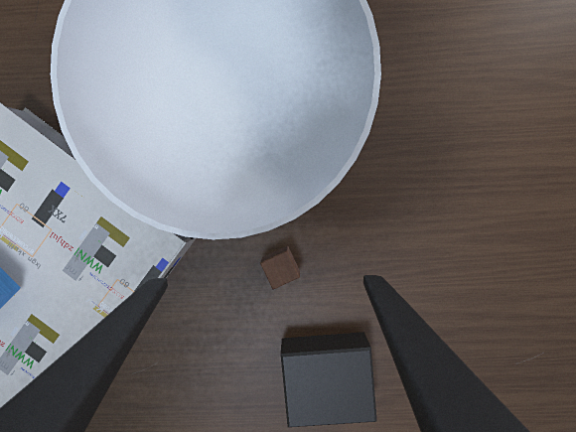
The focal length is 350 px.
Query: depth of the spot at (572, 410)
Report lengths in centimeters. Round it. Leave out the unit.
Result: 22
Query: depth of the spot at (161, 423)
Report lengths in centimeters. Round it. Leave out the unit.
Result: 23
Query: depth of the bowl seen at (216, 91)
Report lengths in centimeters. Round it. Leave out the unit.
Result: 21
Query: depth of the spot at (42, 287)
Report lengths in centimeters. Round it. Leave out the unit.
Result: 20
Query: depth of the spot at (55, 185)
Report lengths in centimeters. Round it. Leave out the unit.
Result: 19
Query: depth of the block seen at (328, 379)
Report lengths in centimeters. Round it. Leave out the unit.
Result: 20
